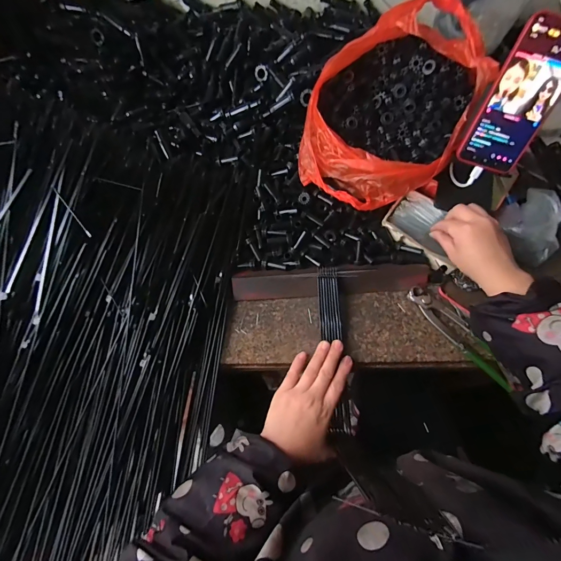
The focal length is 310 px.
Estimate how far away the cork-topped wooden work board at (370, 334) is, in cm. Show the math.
Endpoints: (221, 361), (468, 359)
Physical span ≈ 35.2 cm
Apparent span = sqrt((468 - 221)^2 + (361 - 359)^2) = 247 px
Depth = focal length * physical span / apparent span = 310 * 35.2 / 247 = 44.2 cm
